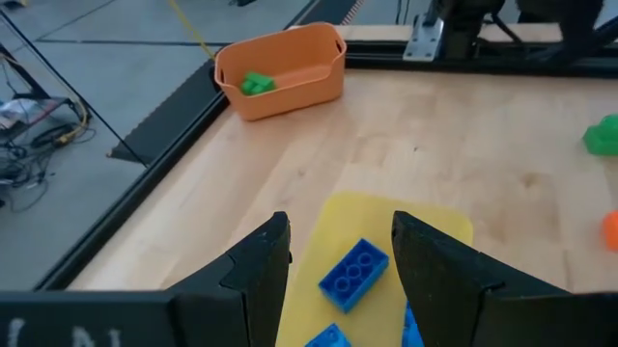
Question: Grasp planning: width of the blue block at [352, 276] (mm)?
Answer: 35 mm

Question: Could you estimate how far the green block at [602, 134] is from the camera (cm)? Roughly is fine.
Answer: 34 cm

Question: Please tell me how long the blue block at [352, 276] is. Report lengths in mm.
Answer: 65 mm

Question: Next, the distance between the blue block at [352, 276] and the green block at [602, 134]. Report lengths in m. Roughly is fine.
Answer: 0.32 m

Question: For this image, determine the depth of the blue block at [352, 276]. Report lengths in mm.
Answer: 291 mm

